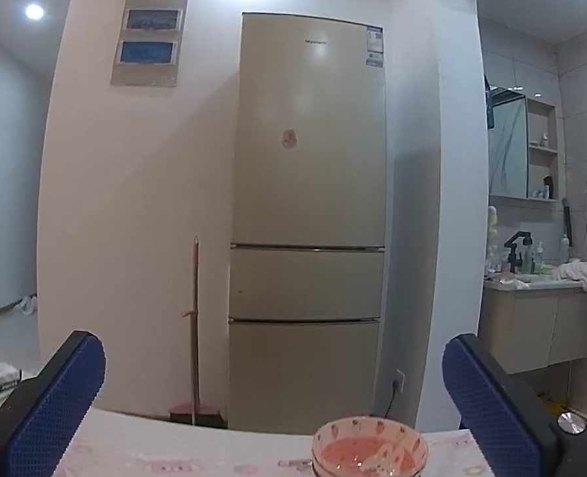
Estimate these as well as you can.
Q1. Pick the nearer of the point at (x=92, y=26) and the point at (x=289, y=113).
[1] the point at (x=92, y=26)
[2] the point at (x=289, y=113)
A1. 2

Q2. Seen from the camera, which is farther off, the point at (x=239, y=213) or the point at (x=149, y=127)?
[1] the point at (x=149, y=127)
[2] the point at (x=239, y=213)
A2. 1

Q3. Does the point at (x=234, y=239) appear closer to the camera than the point at (x=27, y=8) in this picture?
[1] Yes
[2] No
A3. 1

Q4. So how far away from us is the point at (x=174, y=0) in this picture?
[1] 10.38m
[2] 5.65m
[3] 1.67m
[4] 3.07m
A4. 3

